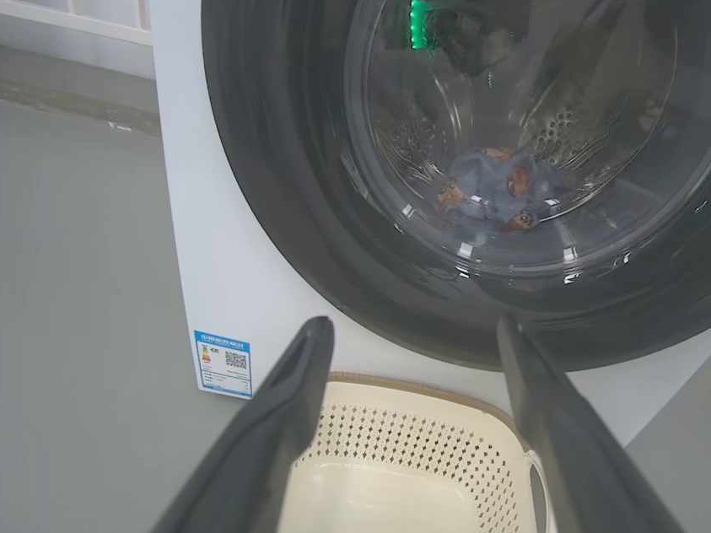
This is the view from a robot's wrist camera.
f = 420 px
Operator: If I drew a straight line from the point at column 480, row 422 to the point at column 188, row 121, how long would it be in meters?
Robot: 0.361
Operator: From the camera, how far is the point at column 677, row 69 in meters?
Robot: 0.260
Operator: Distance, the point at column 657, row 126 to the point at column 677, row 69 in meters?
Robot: 0.043
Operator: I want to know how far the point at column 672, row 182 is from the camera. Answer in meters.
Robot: 0.284
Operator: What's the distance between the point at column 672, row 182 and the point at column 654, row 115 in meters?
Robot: 0.055
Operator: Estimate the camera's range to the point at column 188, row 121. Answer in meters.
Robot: 0.311
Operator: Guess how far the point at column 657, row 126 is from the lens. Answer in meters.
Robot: 0.285
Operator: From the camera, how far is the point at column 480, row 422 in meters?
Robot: 0.395
